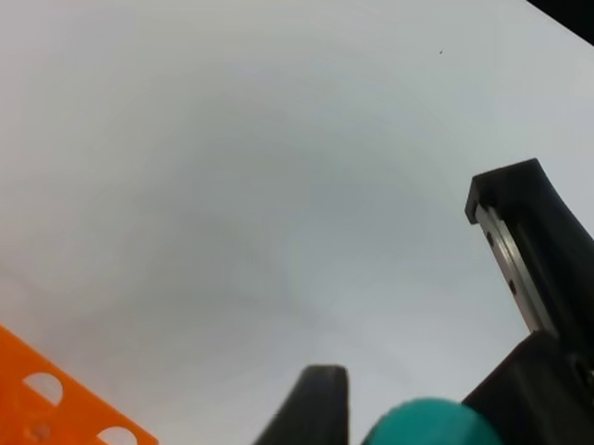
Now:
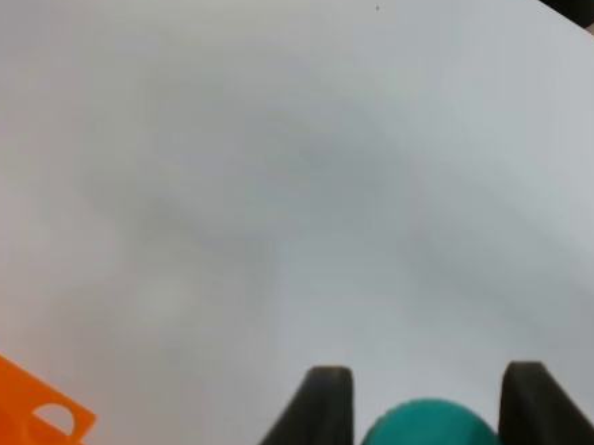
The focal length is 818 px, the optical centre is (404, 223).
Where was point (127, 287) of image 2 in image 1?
[189, 315]
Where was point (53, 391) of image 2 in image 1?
[119, 415]
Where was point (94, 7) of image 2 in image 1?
[170, 41]
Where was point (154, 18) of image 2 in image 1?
[227, 54]
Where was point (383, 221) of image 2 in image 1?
[440, 261]
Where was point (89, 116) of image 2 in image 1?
[161, 147]
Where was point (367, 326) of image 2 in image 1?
[420, 366]
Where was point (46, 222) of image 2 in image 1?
[115, 247]
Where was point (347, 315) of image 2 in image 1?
[400, 354]
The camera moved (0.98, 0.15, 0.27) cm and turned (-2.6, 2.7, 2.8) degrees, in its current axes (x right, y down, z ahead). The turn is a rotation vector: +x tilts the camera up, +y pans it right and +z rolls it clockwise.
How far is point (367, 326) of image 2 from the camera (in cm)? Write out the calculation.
Same point in image 1: (420, 366)
Lens distortion: small
With the camera's turn undone = (420, 366) rotated by (2.6, -2.7, -2.8) degrees = (387, 328)
Disparity in x = 387 - 367 = 20 px
Pixels from centre = 387 - 404 = -17 px
Depth = (focal length × move right - pixels from centre × move ahead) / disparity = (818 × 0.98 - (-17) × 0.27) / 20 = (801.64 - (-4.59)) / 20 = 806.23 / 20 = 40.3 cm
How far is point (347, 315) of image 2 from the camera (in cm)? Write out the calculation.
Same point in image 1: (400, 354)
Lens distortion: small
With the camera's turn undone = (400, 354) rotated by (2.6, -2.7, -2.8) degrees = (367, 317)
Disparity in x = 367 - 347 = 20 px
Pixels from centre = 367 - 404 = -37 px
Depth = (focal length × move right - pixels from centre × move ahead) / disparity = (818 × 0.98 - (-37) × 0.27) / 20 = (801.64 - (-9.99)) / 20 = 811.63 / 20 = 40.6 cm
